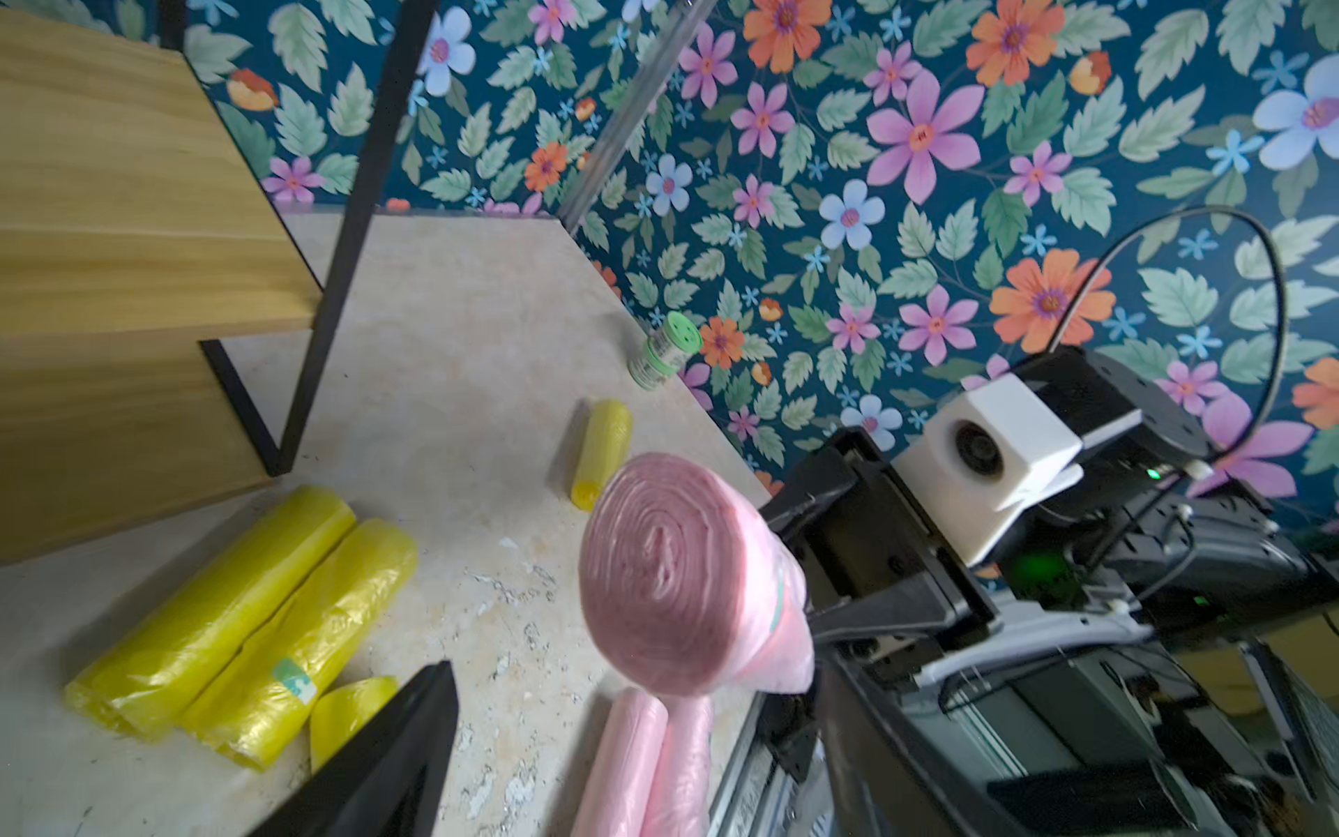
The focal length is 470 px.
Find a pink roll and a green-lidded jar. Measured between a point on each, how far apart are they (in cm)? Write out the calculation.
Pink roll: at (611, 812), depth ≈ 34.3 cm
Green-lidded jar: at (671, 344), depth ≈ 68.5 cm
Gap in the image plane ≈ 38.0 cm
Depth gap = 68.5 - 34.3 = 34.2 cm
Straight-line distance = sqrt(gap in the image plane^2 + depth gap^2) = sqrt(38.0^2 + 34.2^2) = 51.1 cm
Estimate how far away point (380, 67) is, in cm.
49.3
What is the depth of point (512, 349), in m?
0.608
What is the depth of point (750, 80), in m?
0.701
